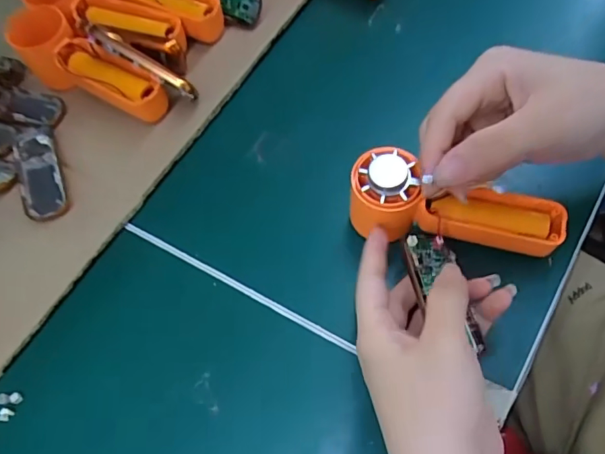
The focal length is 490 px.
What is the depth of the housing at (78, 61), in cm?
36.3
